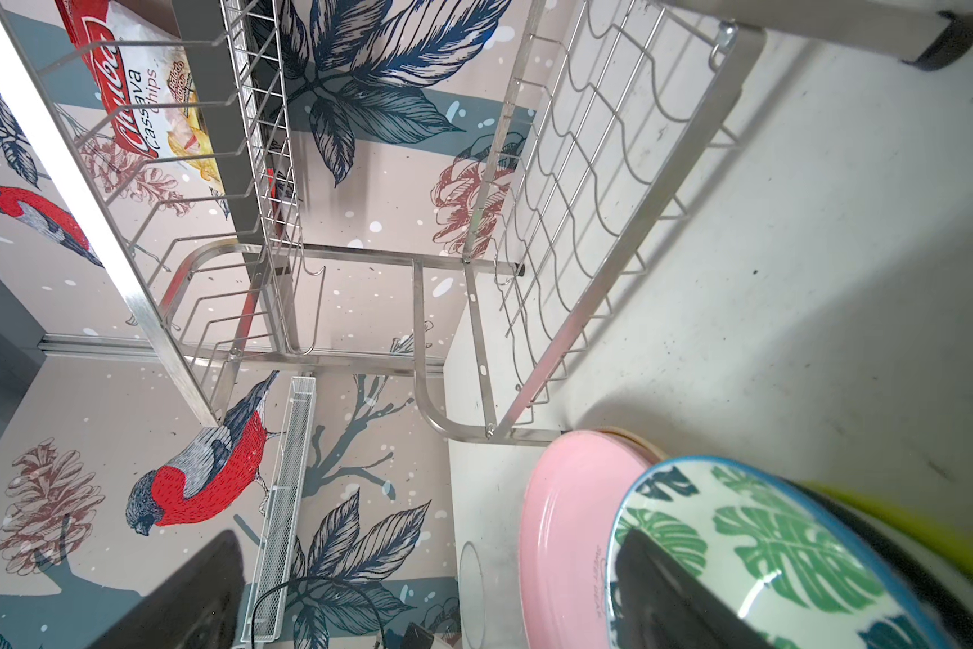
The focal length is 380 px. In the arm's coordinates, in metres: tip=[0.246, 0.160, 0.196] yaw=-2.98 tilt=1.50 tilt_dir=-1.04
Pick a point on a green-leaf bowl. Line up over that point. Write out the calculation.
Green-leaf bowl: at (781, 545)
Where the gripper would land: (844, 566)
Error right in the picture ≈ -0.015 m
Error up in the picture ≈ 0.009 m
Picture right, in the arm's axes = (cos(yaw), sin(yaw)) = (cos(-2.98), sin(-2.98)) = (-0.987, -0.161)
Picture up, in the arm's axes = (-sin(yaw), cos(yaw)) = (0.161, -0.987)
Move = error right × picture right + error up × picture up = -0.015 × (-0.987, -0.161) + 0.009 × (0.161, -0.987) = (0.016, -0.006) m
New position = tip + move = (0.246, 0.160) + (0.016, -0.006) = (0.262, 0.154) m
Length of the move = √(0.016² + (-0.006)²) = 0.017 m
Already lined up (within 0.02 m)? 0.017 < 0.02, so yes
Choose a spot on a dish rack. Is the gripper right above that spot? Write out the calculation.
Dish rack: at (564, 192)
Where the gripper would land: (844, 566)
Error right in the picture ≈ -0.079 m
Error up in the picture ≈ 0.354 m
Picture right, in the arm's axes = (cos(yaw), sin(yaw)) = (cos(-2.98), sin(-2.98)) = (-0.987, -0.161)
Picture up, in the arm's axes = (-sin(yaw), cos(yaw)) = (0.161, -0.987)
Move = error right × picture right + error up × picture up = -0.079 × (-0.987, -0.161) + 0.354 × (0.161, -0.987) = (0.135, -0.337) m
New position = tip + move = (0.246, 0.160) + (0.135, -0.337) = (0.381, -0.177) m
Length of the move = √(0.135² + (-0.337)²) = 0.363 m
Lined up (within 0.02 m)? 0.363 ≥ 0.02, so no
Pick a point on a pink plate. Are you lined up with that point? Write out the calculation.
Pink plate: at (564, 527)
Where the gripper would land: (844, 566)
Error right in the picture ≈ -0.208 m
Error up in the picture ≈ 0.070 m
Picture right, in the arm's axes = (cos(yaw), sin(yaw)) = (cos(-2.98), sin(-2.98)) = (-0.987, -0.161)
Picture up, in the arm's axes = (-sin(yaw), cos(yaw)) = (0.161, -0.987)
Move = error right × picture right + error up × picture up = -0.208 × (-0.987, -0.161) + 0.070 × (0.161, -0.987) = (0.217, -0.036) m
New position = tip + move = (0.246, 0.160) + (0.217, -0.036) = (0.463, 0.124) m
Length of the move = √(0.217² + (-0.036)²) = 0.220 m
Lined up (within 0.02 m)? 0.220 ≥ 0.02, so no
